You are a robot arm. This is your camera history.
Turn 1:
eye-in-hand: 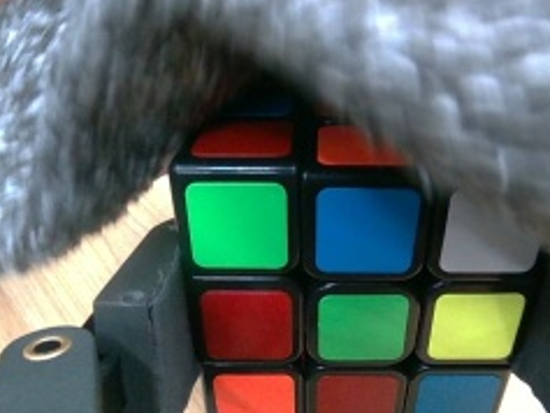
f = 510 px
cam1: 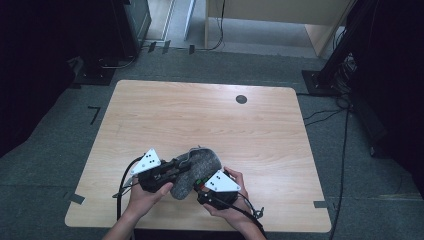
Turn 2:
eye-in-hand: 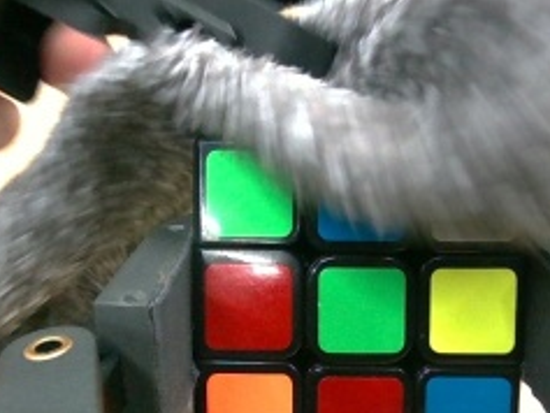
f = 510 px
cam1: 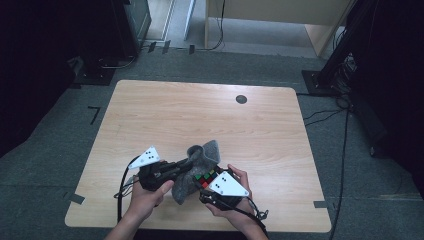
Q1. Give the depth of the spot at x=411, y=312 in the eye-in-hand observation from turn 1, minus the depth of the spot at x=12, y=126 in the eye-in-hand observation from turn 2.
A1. -2.6 inches.

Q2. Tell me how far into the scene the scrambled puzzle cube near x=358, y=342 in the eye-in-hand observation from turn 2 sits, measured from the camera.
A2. Approximately 3.3 inches.

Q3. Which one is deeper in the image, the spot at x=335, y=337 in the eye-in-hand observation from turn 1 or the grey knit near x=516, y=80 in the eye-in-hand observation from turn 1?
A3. The spot at x=335, y=337 in the eye-in-hand observation from turn 1.

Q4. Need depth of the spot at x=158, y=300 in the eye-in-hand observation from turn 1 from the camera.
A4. Approximately 2.8 inches.

